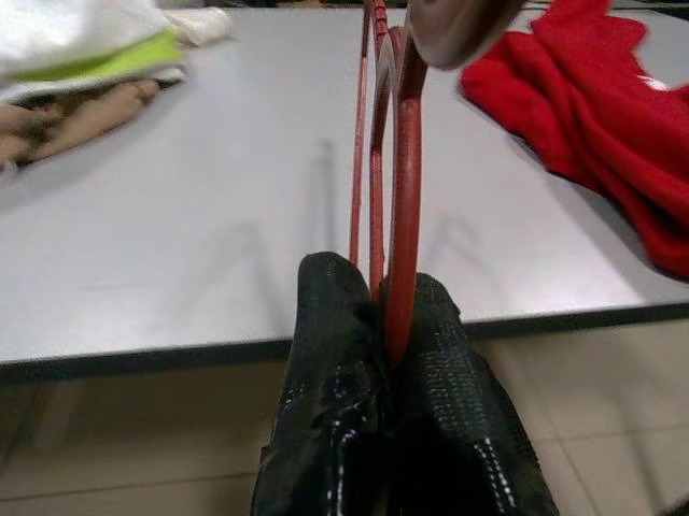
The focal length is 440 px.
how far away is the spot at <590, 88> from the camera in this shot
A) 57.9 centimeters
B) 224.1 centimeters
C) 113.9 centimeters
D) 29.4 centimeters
D
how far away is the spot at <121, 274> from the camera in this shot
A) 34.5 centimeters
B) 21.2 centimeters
B
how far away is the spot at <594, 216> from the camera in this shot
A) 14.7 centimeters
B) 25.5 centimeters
B
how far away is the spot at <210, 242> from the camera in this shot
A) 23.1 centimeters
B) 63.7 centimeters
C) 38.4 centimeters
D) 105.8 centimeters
A
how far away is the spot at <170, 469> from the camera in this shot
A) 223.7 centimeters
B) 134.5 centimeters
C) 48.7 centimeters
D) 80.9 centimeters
D
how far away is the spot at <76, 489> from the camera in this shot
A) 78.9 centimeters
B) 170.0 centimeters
A
